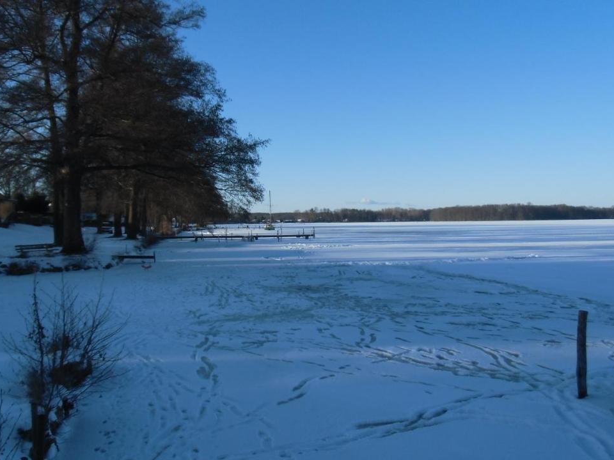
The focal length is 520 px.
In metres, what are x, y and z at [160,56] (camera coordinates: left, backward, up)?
(5.69, -19.81, 6.76)

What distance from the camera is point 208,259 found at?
2679 centimetres

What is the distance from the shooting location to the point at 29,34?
57.3 feet

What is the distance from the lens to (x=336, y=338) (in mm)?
9014

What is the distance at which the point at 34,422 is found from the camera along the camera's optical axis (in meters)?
3.93

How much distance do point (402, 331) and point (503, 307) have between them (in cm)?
407

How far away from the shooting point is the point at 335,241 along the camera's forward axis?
1858 inches

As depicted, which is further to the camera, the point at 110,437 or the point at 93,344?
the point at 93,344

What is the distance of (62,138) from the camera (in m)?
17.8

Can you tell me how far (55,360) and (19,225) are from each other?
4706cm

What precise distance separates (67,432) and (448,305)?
9.85 meters

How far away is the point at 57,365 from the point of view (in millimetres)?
5324

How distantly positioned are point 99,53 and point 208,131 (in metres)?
4.98

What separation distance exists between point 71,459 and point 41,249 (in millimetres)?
20063

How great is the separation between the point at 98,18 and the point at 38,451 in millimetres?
18873

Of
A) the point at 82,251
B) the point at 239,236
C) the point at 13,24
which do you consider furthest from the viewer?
the point at 239,236

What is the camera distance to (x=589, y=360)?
777 cm

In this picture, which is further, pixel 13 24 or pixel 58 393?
pixel 13 24

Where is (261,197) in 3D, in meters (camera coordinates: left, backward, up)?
(2.13, -23.91, 1.52)

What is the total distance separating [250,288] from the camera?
15828 mm

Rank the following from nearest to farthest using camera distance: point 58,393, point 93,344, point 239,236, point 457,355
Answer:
point 58,393 < point 93,344 < point 457,355 < point 239,236

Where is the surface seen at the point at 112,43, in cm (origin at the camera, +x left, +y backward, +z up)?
(746, -1943, 716)
